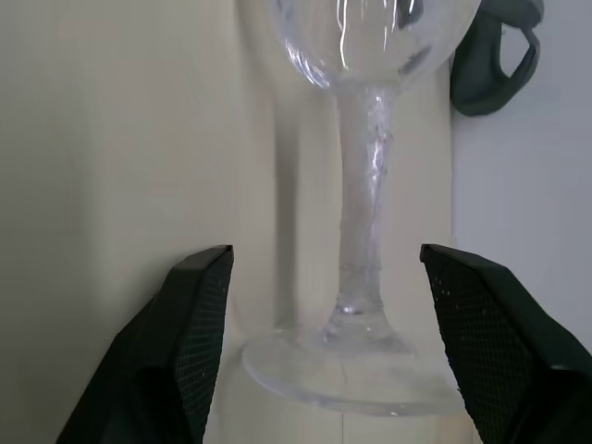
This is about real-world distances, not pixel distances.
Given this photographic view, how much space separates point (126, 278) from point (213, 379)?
1.18 inches

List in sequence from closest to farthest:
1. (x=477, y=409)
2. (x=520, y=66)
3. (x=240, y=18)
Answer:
(x=477, y=409), (x=240, y=18), (x=520, y=66)

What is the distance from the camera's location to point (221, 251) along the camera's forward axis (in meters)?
0.09

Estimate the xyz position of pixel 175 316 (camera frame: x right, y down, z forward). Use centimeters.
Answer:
(-2.0, 1.6, 6.4)

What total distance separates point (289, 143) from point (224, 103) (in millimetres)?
37

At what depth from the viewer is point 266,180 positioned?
0.13 metres

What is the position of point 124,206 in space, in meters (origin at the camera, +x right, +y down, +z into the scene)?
(-0.038, -0.004, 0.082)

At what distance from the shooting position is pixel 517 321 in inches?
2.45

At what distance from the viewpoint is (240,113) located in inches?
4.79

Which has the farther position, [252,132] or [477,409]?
[252,132]

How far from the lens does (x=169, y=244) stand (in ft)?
0.30

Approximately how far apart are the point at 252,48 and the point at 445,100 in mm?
403

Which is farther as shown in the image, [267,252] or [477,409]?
[267,252]

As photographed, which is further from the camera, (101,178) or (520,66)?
(520,66)

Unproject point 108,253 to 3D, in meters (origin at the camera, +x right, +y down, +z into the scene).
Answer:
(-0.040, 0.006, 0.079)

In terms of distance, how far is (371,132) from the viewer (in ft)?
0.39

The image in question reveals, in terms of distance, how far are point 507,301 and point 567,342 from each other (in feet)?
0.04

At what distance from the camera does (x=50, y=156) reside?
2.86 inches

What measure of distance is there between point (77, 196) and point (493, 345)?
0.09m

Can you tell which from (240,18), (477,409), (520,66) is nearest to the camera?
(477,409)

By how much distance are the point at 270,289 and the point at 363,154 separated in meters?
0.06

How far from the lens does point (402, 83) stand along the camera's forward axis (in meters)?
0.12

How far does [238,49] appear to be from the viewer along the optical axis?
4.75 inches
